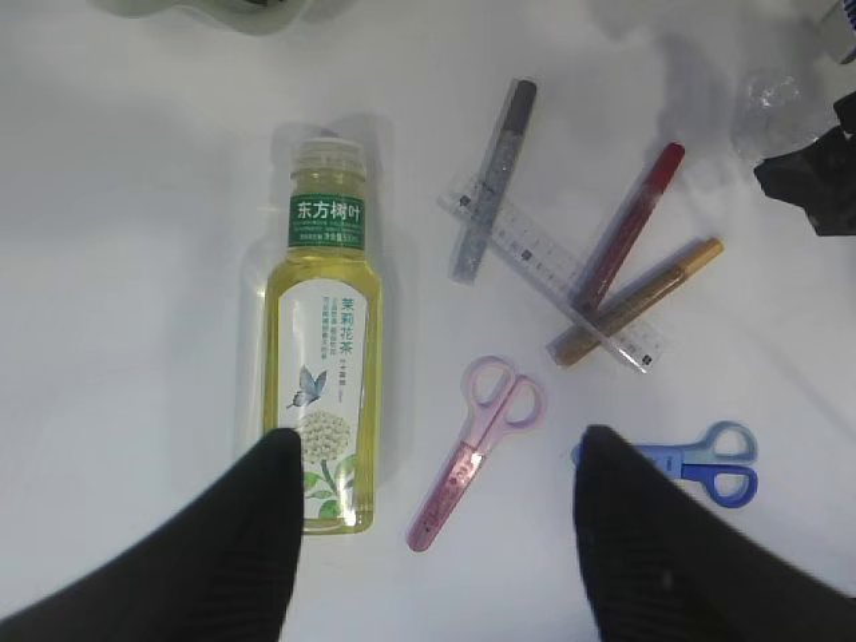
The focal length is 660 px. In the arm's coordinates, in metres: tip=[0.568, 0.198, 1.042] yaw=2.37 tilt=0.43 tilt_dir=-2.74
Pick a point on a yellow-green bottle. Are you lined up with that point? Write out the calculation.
Yellow-green bottle: at (323, 297)
Where the gripper would land: (358, 380)
Error right in the picture ≈ -0.019 m
Error up in the picture ≈ 0.041 m
Picture right, in the arm's axes = (cos(yaw), sin(yaw)) = (cos(2.37), sin(2.37)) = (-0.717, 0.697)
Picture up, in the arm's axes = (-sin(yaw), cos(yaw)) = (-0.697, -0.717)
Move = error right × picture right + error up × picture up = -0.019 × (-0.717, 0.697) + 0.041 × (-0.697, -0.717) = (-0.015, -0.043) m
Goal = tip + move = (0.568, 0.198) + (-0.015, -0.043) = (0.553, 0.155) m
Distance to move = √((-0.015)² + (-0.043)²) = 0.046 m
Lined up (within 0.02 m)? 0.046 ≥ 0.02, so no
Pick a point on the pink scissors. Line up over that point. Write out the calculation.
Pink scissors: at (488, 424)
Where the gripper would land: (358, 380)
Error right in the picture ≈ 0.084 m
Error up in the picture ≈ -0.033 m
Picture right, in the arm's axes = (cos(yaw), sin(yaw)) = (cos(2.37), sin(2.37)) = (-0.717, 0.697)
Picture up, in the arm's axes = (-sin(yaw), cos(yaw)) = (-0.697, -0.717)
Move = error right × picture right + error up × picture up = 0.084 × (-0.717, 0.697) + (-0.033) × (-0.697, -0.717) = (-0.037, 0.082) m
Goal = tip + move = (0.568, 0.198) + (-0.037, 0.082) = (0.531, 0.280) m
Distance to move = √((-0.037)² + 0.082²) = 0.090 m
Lined up to begin with (within 0.02 m)? 0.090 ≥ 0.02, so no
